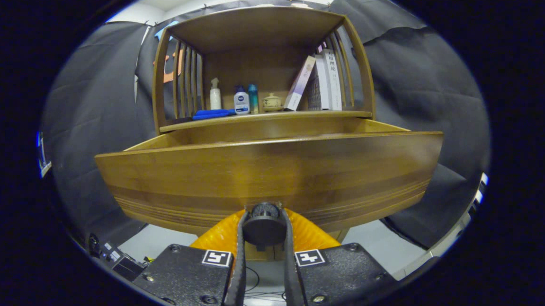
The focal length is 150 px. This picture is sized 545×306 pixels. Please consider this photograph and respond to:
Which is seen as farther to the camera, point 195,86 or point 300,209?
point 195,86

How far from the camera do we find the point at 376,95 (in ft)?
2.554

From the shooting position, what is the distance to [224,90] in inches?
23.03

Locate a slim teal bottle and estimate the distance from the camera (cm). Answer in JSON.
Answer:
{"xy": [253, 99], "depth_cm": 59.2}

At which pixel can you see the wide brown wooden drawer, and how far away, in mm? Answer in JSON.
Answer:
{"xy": [267, 177], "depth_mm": 135}

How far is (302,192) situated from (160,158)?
0.488ft

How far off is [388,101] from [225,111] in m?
0.947

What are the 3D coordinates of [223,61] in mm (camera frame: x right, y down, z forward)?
(-217, -473, 536)

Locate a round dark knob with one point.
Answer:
(263, 225)

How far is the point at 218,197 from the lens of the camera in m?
0.141

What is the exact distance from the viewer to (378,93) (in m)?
0.754

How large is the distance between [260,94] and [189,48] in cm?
39.1

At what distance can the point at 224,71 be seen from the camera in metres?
0.554

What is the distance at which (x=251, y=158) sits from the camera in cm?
12.8

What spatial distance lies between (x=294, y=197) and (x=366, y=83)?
1.189ft

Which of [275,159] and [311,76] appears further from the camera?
[311,76]

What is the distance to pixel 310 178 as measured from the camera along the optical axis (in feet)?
0.452

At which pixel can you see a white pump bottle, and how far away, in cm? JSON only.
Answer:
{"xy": [215, 96], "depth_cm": 54.8}

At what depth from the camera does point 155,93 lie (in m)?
0.254

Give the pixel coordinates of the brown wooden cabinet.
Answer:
(263, 30)

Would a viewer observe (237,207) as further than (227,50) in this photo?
No

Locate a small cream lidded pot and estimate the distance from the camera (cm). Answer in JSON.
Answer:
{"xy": [272, 102], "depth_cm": 54.8}

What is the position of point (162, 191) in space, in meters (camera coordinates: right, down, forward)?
(-0.128, 0.053, 0.138)
